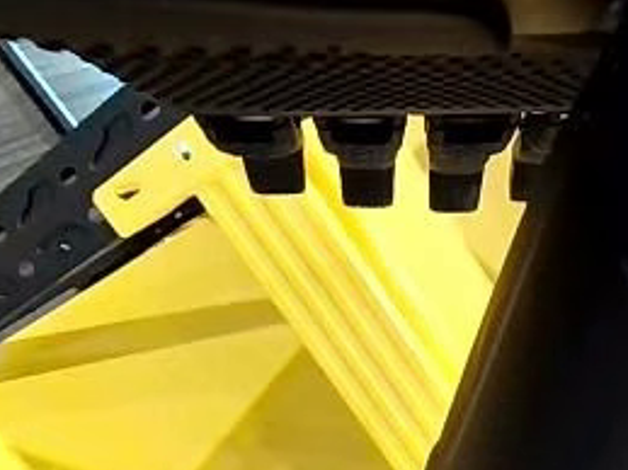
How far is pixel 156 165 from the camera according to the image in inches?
13.64

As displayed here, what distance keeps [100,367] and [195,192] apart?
316 mm

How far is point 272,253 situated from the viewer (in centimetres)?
34.0

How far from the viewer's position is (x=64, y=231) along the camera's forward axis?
1.257ft

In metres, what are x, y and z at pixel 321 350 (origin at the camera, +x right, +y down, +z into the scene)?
(0.003, 0.055, 0.352)

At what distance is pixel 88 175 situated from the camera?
0.368 meters

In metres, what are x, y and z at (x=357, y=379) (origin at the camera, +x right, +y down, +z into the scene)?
(0.020, 0.069, 0.348)

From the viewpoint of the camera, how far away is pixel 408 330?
330 millimetres

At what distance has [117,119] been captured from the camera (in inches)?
13.98

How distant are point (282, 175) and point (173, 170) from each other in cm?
18.7

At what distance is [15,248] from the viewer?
404mm

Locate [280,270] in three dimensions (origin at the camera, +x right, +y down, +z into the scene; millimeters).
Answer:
(-16, 17, 342)

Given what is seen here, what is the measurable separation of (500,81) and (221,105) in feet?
0.112

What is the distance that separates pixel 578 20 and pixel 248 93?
4.0 centimetres

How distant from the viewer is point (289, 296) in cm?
34.7

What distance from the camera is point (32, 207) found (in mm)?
396
